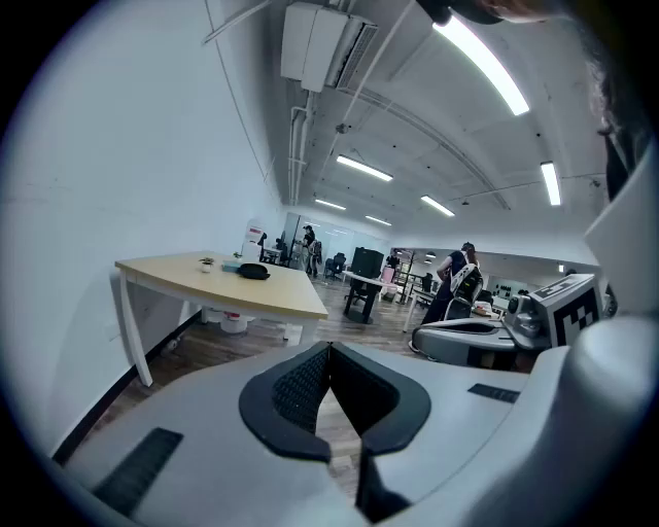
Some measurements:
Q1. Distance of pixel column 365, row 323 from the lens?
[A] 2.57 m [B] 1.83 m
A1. A

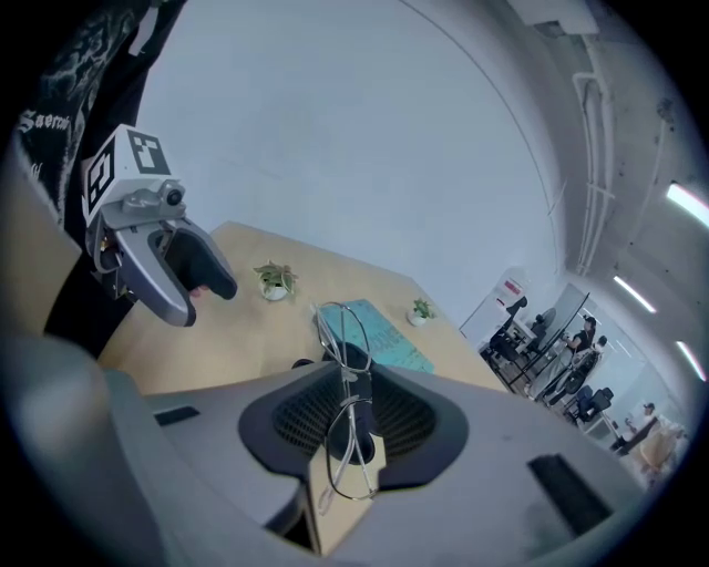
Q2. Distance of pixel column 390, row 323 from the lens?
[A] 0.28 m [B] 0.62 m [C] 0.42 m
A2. C

